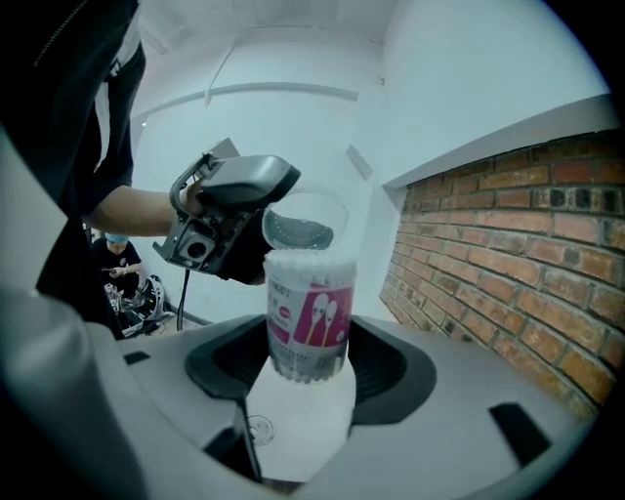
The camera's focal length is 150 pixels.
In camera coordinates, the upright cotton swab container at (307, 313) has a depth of 5 cm.
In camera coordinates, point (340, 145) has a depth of 86 cm.
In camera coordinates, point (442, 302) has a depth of 39 cm.
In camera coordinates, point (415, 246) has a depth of 61 cm.
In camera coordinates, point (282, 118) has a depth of 83 cm.
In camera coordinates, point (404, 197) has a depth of 75 cm.
